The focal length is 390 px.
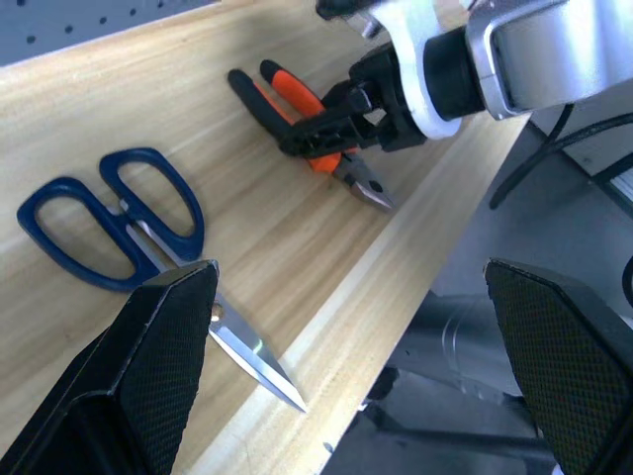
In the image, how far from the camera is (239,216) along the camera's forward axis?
0.26m

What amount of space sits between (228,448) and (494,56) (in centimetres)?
23.0

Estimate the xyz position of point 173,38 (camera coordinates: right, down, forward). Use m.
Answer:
(-0.110, -0.160, 0.305)

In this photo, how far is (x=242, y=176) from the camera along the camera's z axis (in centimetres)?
27.2

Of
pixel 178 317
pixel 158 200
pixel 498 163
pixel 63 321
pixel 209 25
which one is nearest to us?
pixel 178 317

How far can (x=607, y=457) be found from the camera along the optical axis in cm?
6.0

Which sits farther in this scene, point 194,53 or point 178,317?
point 194,53

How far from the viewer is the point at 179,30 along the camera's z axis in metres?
0.31

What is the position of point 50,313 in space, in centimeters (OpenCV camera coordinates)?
(-12.9, 3.5, 19.2)

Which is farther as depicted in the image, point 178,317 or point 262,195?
point 262,195

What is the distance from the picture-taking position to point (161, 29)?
0.999 feet

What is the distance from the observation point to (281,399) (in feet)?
0.72

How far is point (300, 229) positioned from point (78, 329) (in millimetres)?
143

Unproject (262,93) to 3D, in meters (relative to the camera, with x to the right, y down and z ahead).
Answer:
(-0.038, -0.110, 0.290)

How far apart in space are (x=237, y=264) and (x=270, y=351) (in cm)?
5.7

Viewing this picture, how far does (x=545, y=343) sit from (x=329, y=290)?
0.19 meters

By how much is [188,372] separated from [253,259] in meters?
0.17

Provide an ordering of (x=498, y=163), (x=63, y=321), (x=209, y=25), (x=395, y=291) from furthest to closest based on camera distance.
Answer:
1. (x=498, y=163)
2. (x=209, y=25)
3. (x=395, y=291)
4. (x=63, y=321)

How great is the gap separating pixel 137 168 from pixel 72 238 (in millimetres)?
59

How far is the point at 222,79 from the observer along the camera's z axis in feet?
1.00

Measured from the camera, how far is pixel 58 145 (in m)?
0.23

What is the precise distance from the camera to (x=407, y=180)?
1.109 feet
